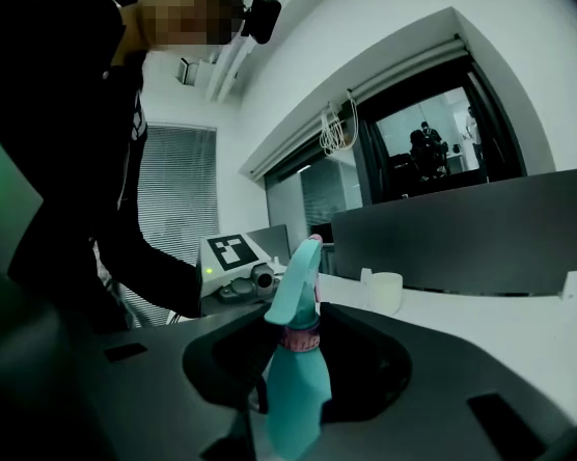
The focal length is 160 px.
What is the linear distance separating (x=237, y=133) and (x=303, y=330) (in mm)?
2242

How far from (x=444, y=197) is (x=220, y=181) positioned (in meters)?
1.902

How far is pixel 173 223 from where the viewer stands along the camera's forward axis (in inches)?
57.02

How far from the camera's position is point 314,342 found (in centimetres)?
9.3

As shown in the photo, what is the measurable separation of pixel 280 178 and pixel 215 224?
95.8 cm

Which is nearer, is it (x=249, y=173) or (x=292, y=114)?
(x=292, y=114)

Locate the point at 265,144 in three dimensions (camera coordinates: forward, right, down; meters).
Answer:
(1.286, -0.213, -0.754)

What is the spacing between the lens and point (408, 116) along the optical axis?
0.694 m

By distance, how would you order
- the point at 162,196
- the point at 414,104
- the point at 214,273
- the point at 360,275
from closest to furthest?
the point at 214,273
the point at 360,275
the point at 414,104
the point at 162,196

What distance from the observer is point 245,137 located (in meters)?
1.581

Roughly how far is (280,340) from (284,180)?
1.907 m

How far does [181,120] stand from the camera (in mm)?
1426

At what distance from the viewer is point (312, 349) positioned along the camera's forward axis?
0.301 feet

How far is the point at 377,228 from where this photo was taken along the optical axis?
0.412 meters

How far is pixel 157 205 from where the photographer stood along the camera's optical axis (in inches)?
53.51

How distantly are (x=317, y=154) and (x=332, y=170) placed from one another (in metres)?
0.253

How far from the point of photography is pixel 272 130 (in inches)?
43.11

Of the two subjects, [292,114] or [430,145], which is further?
[292,114]

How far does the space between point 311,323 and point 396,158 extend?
1.126 meters

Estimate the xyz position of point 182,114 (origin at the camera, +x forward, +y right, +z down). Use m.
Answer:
(1.423, -1.275, -1.350)

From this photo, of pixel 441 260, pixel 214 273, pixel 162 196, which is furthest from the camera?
pixel 162 196

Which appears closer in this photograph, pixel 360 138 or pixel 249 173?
pixel 360 138

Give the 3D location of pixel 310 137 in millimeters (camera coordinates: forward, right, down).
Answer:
(1069, 161, -697)
